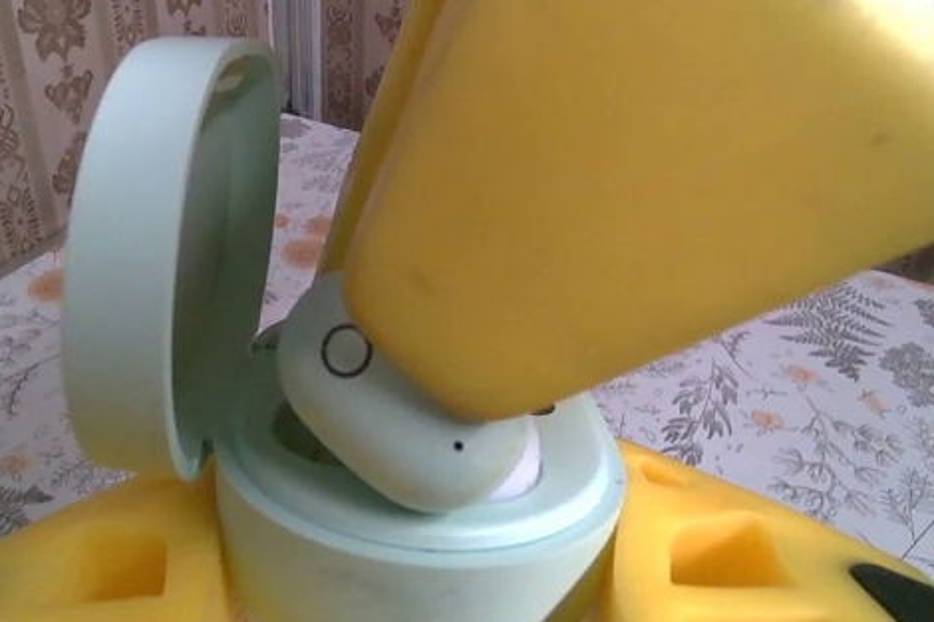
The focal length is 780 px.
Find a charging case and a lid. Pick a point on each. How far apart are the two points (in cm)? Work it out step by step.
Charging case: pixel (374, 589), depth: about 5.8 cm
Lid: pixel (169, 231), depth: about 5.3 cm
Gap in the image plane: about 3.0 cm
Depth gap = 5.8 - 5.3 = 0.5 cm
Straight-line distance = sqrt(gap in the image plane^2 + depth gap^2) = sqrt(3.0^2 + 0.5^2) = 3.0 cm
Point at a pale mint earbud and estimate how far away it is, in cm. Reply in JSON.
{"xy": [430, 460], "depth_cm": 5.7}
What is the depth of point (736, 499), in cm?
7.0
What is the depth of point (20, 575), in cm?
6.1
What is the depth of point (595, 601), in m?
0.065
